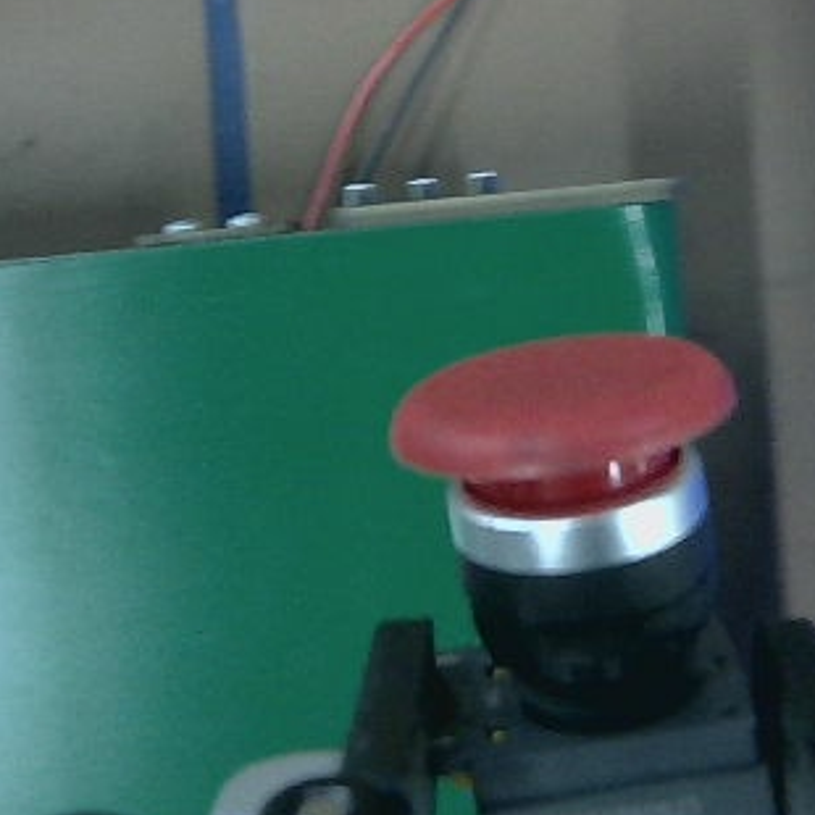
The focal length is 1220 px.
What is the distance between the camera and the red button at pixel (553, 424)?
[A] 13.9 centimetres
[B] 6.7 centimetres

[A] 13.9 centimetres

How long is the red button at pixel (553, 424) physically?
[A] 4.2 centimetres
[B] 7.9 centimetres
[C] 28.1 centimetres
[D] 14.9 centimetres

[A] 4.2 centimetres

